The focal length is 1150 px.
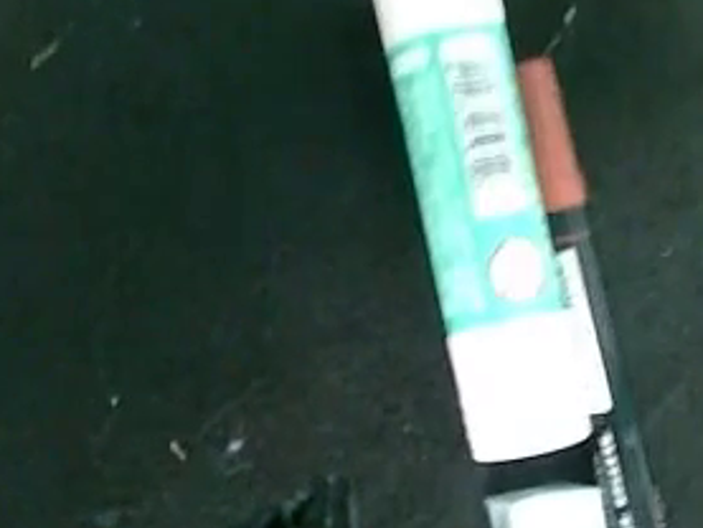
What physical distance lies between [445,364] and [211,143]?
0.058 meters

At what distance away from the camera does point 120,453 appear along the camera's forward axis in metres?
0.198

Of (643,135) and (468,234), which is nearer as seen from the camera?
(468,234)

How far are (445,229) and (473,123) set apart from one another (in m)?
0.017

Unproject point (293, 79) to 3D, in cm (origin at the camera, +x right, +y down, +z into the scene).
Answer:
(-1.1, -3.3, 21.3)

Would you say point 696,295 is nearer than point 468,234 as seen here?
No

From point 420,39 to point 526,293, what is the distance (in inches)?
1.67

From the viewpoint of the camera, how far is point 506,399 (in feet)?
0.587

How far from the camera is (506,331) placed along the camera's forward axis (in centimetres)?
17.7

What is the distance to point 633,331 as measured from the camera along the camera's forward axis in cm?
22.3

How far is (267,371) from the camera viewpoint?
206mm

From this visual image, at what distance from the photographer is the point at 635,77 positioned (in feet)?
0.749

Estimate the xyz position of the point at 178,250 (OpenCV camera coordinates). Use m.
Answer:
(-0.030, -0.002, 0.205)

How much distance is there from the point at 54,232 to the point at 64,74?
27 millimetres

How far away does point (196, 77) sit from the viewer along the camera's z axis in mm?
208

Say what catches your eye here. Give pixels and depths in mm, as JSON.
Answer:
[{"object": "green-and-white glue stick", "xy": [478, 186], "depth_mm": 177}]

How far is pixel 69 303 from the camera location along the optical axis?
20.0 cm
